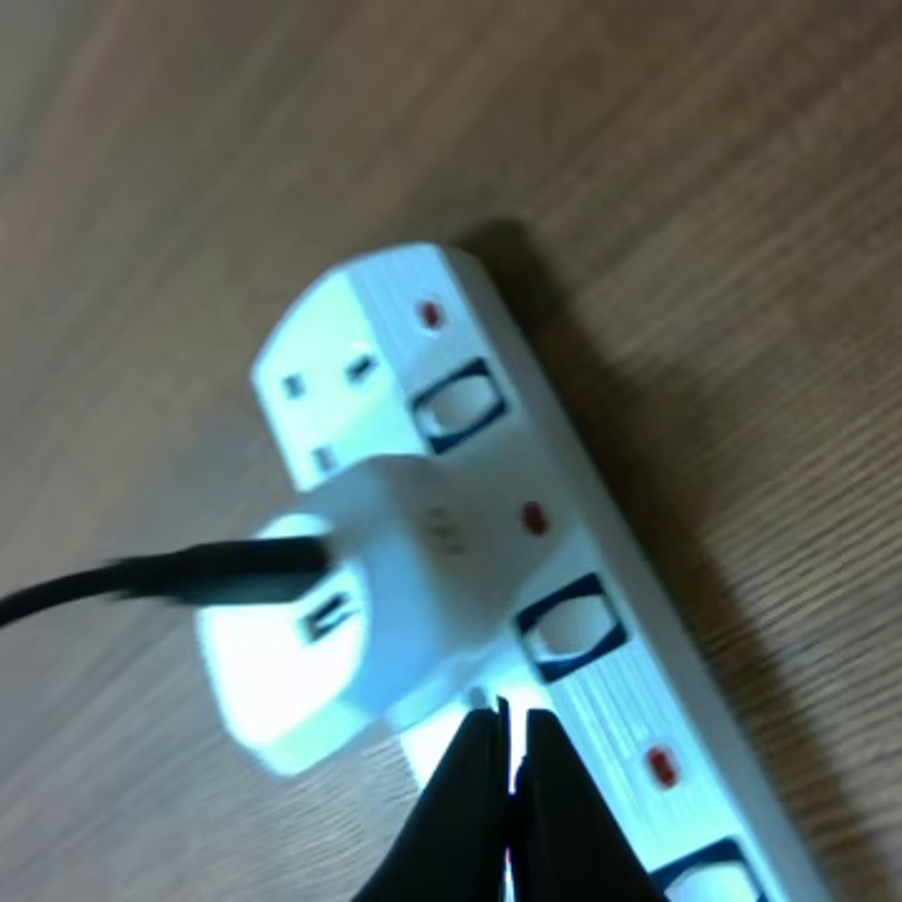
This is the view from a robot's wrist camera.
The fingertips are 8.4 cm off the table.
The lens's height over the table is 16.1 cm.
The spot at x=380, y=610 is 5.8 cm above the table.
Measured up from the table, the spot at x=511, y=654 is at 2.5 cm.
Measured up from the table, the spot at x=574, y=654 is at 2.2 cm.
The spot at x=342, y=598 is 6.0 cm above the table.
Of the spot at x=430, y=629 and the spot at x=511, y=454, the spot at x=511, y=454 is lower.
